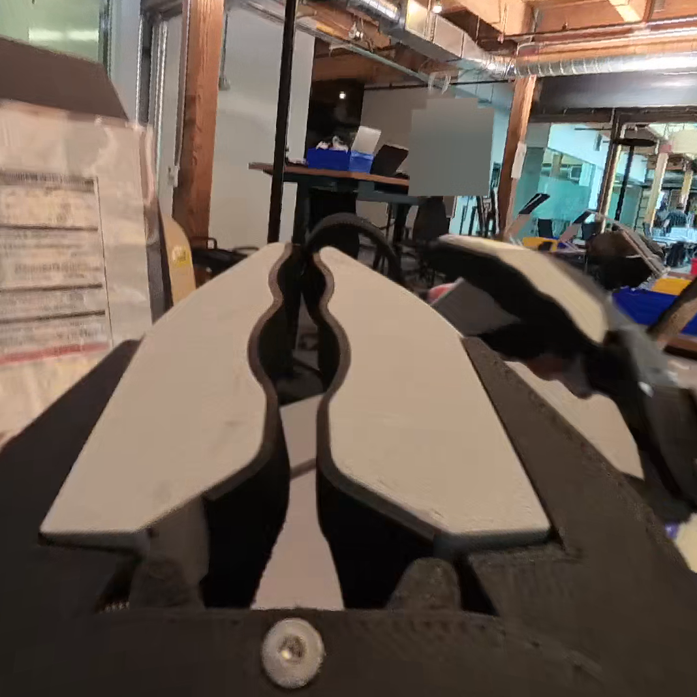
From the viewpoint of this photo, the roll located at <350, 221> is 14.1 cm away.
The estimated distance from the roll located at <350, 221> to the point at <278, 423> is 7.8 cm.
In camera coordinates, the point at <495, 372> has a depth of 9.2 cm.
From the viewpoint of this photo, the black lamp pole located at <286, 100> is 204.1 cm away.
